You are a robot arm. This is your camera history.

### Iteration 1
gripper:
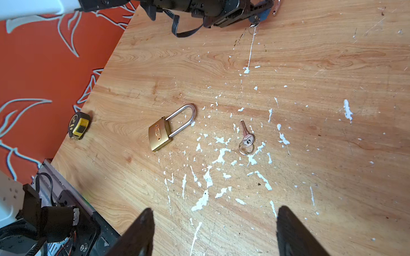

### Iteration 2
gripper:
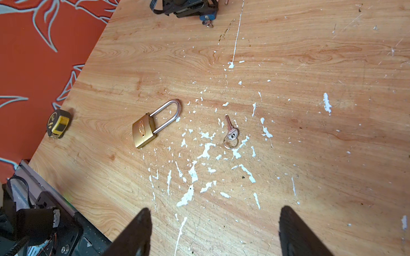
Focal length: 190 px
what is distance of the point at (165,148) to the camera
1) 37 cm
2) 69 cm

1) 37 cm

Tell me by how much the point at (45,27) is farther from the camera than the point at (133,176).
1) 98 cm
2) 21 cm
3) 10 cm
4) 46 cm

2) 21 cm

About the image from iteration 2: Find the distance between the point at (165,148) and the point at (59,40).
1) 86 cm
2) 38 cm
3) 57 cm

3) 57 cm

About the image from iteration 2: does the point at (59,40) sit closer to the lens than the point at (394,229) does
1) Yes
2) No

2) No

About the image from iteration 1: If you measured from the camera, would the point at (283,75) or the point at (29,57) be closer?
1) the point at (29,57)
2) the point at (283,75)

2) the point at (283,75)

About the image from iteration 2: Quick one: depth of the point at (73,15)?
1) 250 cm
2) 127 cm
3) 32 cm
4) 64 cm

4) 64 cm

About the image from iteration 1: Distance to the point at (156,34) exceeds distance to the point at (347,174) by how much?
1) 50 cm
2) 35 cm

2) 35 cm

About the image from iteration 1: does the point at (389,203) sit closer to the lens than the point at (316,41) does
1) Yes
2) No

1) Yes

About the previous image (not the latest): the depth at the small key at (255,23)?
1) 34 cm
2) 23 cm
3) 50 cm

1) 34 cm

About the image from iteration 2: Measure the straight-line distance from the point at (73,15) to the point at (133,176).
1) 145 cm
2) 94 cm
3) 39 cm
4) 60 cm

4) 60 cm

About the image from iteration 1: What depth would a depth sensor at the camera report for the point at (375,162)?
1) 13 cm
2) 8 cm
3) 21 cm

3) 21 cm

